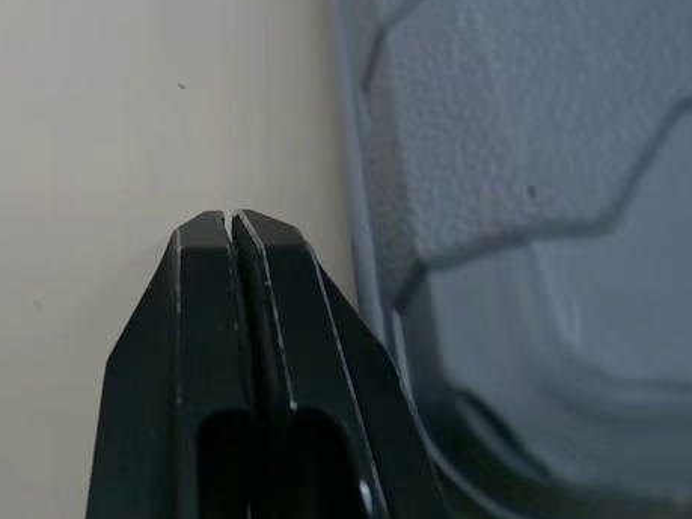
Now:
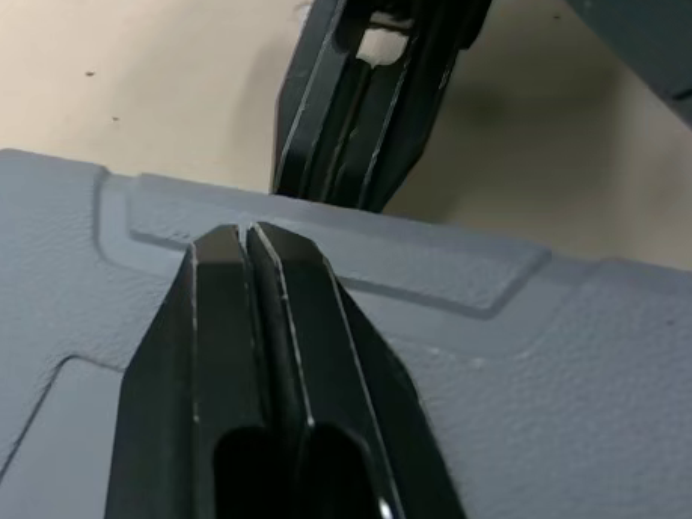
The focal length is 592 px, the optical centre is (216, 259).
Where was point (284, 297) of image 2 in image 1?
on the gripper
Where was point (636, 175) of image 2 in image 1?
out of view
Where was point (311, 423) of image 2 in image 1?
on the gripper
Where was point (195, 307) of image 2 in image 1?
on the gripper
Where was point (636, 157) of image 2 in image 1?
out of view
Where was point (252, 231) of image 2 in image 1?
on the gripper
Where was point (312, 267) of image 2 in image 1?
on the gripper
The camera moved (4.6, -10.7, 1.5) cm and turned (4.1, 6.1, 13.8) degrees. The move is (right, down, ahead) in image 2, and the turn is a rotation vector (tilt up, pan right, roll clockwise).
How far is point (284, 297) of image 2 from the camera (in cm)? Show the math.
Same point in image 1: it moves with the camera, so can't triangulate
Estimated depth ≈ 6.9 cm
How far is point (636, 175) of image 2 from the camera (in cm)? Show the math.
Same point in image 1: out of view, so can't triangulate
Estimated depth ≈ 14.3 cm
